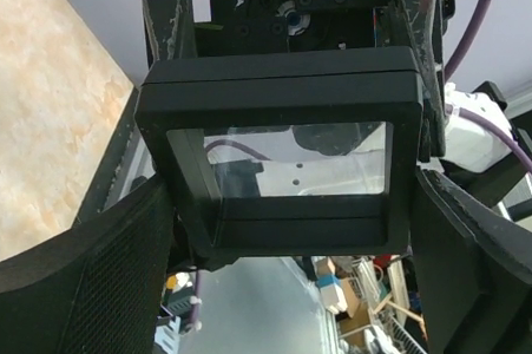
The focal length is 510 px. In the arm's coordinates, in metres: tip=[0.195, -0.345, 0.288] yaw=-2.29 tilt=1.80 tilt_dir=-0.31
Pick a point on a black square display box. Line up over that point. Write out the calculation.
Black square display box: pixel (342, 85)
Going straight down, the gripper lands at: (297, 180)
Offset right in the picture ≈ -0.025 m, ignoring height (the point only appears right of the landing spot because of the viewpoint)
Offset up in the picture ≈ -0.014 m, ignoring height (the point only appears above the landing spot because of the viewpoint)
Picture right, in the arm's axes = (cos(yaw), sin(yaw)) = (cos(-2.29), sin(-2.29)) = (-0.659, -0.752)
Picture up, in the arm's axes = (-sin(yaw), cos(yaw)) = (0.752, -0.659)
Move = offset right · picture right + offset up · picture up = -0.025 · (-0.659, -0.752) + (-0.014) · (0.752, -0.659) = (0.006, 0.028) m
Goal = tip + move = (0.195, -0.345) + (0.006, 0.028) = (0.201, -0.317) m
Length of the move = √(0.006² + 0.028²) = 0.029 m
Lined up already (within 0.02 m)? 0.029 ≥ 0.02, so no
